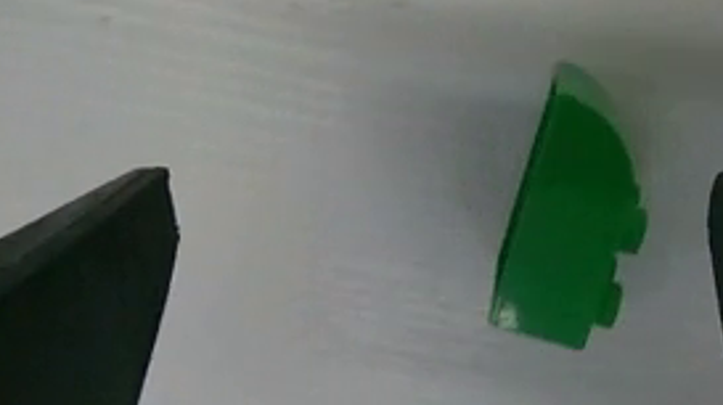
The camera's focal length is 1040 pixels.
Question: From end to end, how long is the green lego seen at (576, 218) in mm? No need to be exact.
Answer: 46

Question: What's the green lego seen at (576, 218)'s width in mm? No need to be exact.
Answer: 25

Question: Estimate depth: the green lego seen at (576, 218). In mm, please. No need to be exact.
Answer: 194

